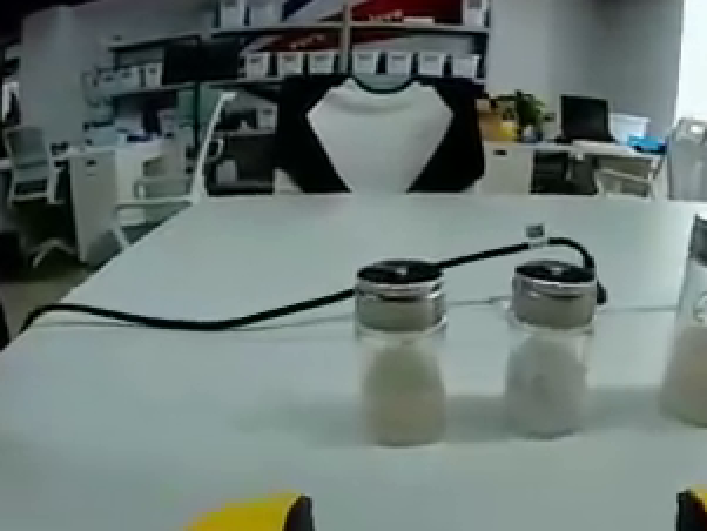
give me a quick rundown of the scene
A white table in an office-like room has clear shaker-style jars with pale contents on it, and a black cable runs behind them. Across the table there's a black and white garment-like item, with shelves of white bins behind it. Chairs, desks and a plant are in the background, and yellow and black gripper tips show at the bottom edge.
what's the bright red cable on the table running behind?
The cable is black, not red, and it runs behind the jars.
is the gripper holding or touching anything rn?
No, the gripper isn't visibly holding or touching anything.
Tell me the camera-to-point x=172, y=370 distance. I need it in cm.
33.5cm.
